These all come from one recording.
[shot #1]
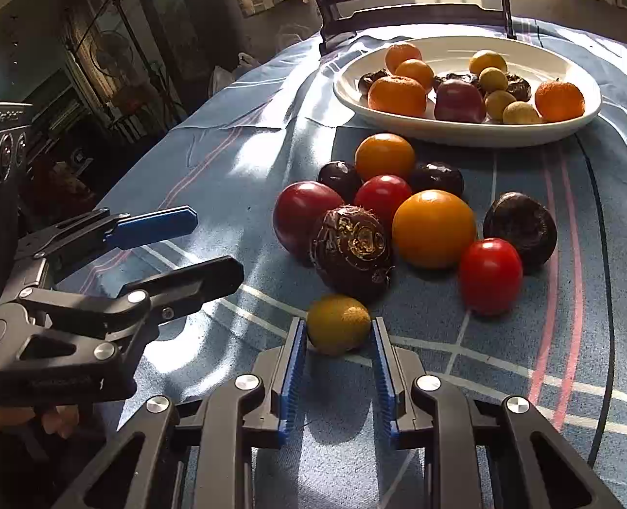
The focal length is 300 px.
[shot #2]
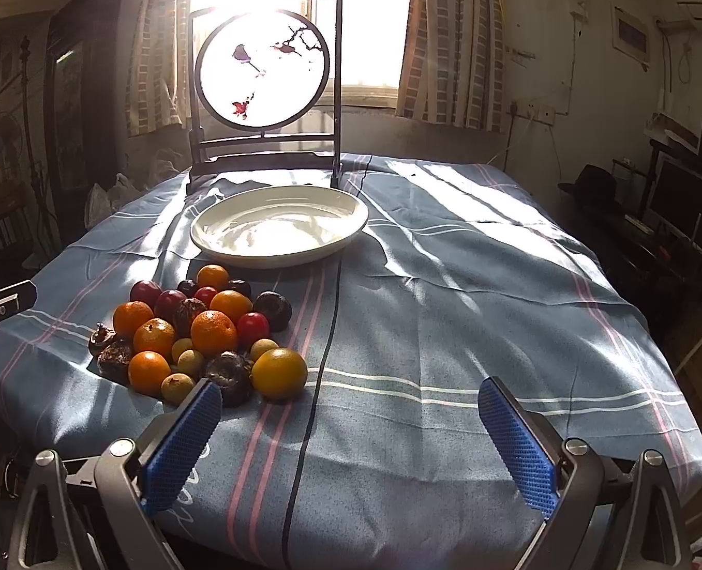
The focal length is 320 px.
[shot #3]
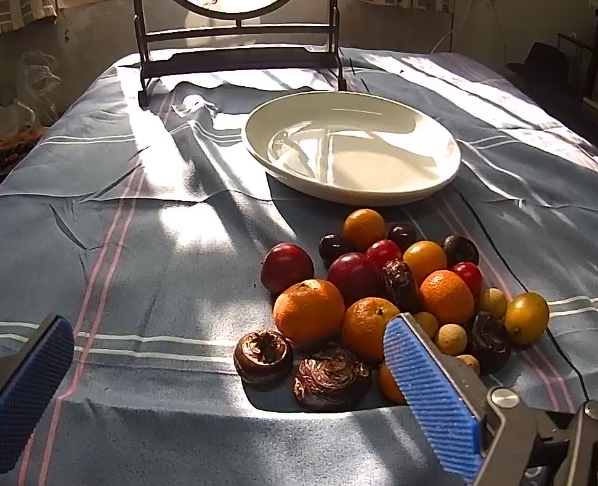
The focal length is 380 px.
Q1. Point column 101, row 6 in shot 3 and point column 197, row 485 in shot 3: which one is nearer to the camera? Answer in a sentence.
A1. Comparing point column 101, row 6 in shot 3 with point column 197, row 485 in shot 3, the nearer to the camera is point column 197, row 485 in shot 3.

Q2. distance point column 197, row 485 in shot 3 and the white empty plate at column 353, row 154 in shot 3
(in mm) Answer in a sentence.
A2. The real-world distance between point column 197, row 485 in shot 3 and the white empty plate at column 353, row 154 in shot 3 is approximately 380 mm.

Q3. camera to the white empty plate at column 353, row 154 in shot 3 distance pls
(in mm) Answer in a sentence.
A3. Relative to the camera, the white empty plate at column 353, row 154 in shot 3 sits at a depth of 442 mm.

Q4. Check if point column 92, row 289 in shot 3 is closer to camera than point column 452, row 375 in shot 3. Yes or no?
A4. no

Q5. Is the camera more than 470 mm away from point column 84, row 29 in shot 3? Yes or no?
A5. yes

